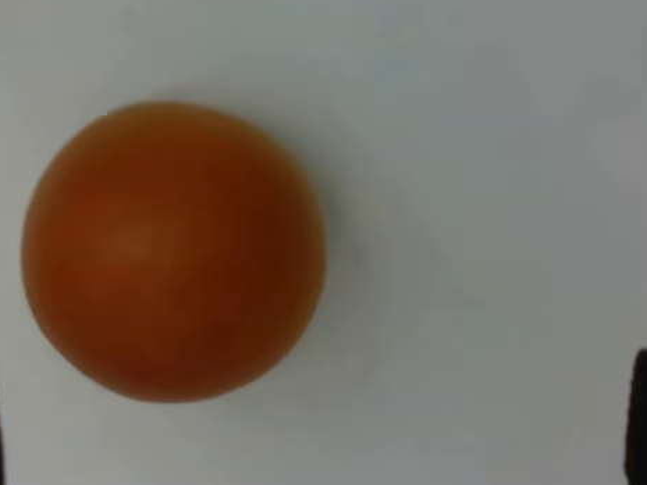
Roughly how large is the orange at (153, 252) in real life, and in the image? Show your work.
Actual size ≈ 6.1 cm
Endpoints: (22, 252), (324, 252)
Apparent size = 324 - 22 = 302 px
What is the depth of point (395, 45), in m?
0.209
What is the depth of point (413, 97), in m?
0.211
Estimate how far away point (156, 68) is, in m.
0.204
